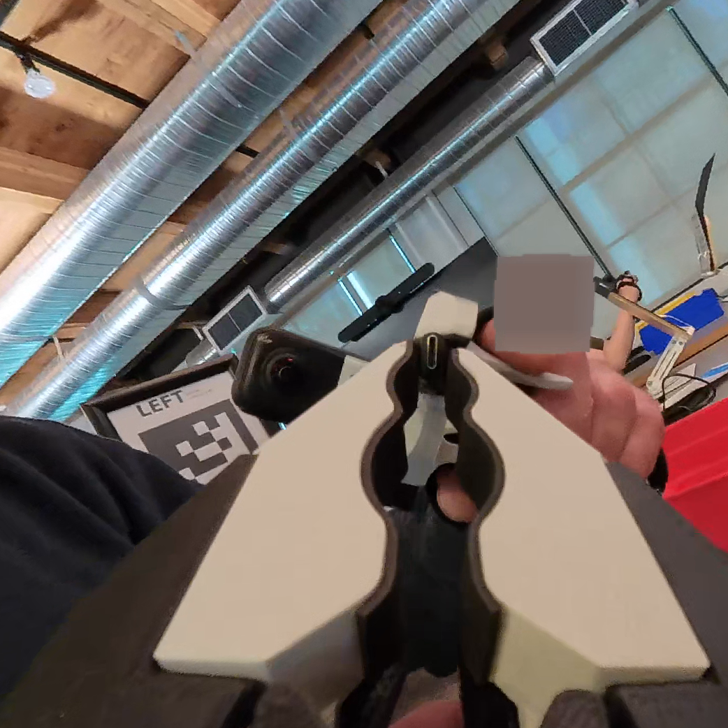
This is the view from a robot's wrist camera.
Operator: For the log: distance between the point at x=355, y=477 and the point at x=536, y=77? Give it in centimeters. Answer in JSON.
Robot: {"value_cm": 495.0}
Operator: Looking at this photo, what's the depth of the point at x=605, y=448? Give it in centimeters. Answer in JSON.
Robot: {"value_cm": 21.5}
Operator: What's the distance to the point at x=241, y=80 from the camera position? Give it in centimeters. Answer in JSON.
Robot: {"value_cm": 292.0}
Operator: In three-dimensional space, how far apart are the point at x=606, y=387 and the point at x=605, y=448? Give it in centimeters. Answer in JSON.
Robot: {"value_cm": 2.5}
Operator: Is the point at x=699, y=392 farther from the camera than the point at x=415, y=45, or is it the other way around? Answer in JSON.
Robot: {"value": "point at x=415, y=45"}
